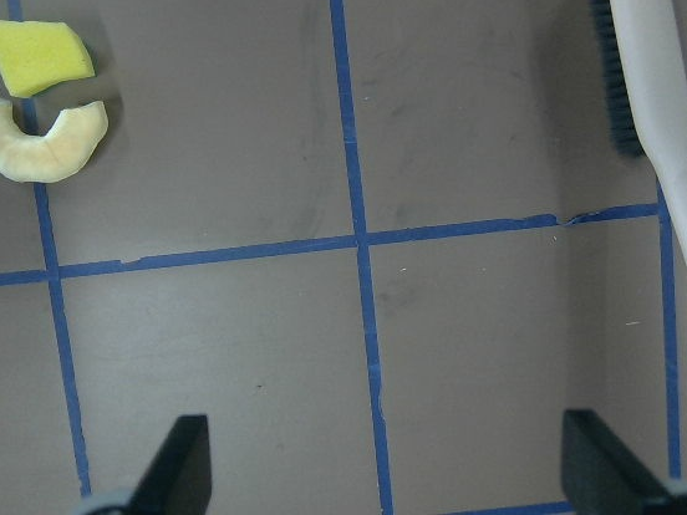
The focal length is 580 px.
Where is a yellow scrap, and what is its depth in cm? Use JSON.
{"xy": [37, 56], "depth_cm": 41.5}
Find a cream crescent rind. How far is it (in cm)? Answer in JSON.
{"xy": [34, 141], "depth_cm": 42.4}
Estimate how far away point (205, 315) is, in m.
0.459
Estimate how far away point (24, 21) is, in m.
0.411
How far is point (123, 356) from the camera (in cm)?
46.2
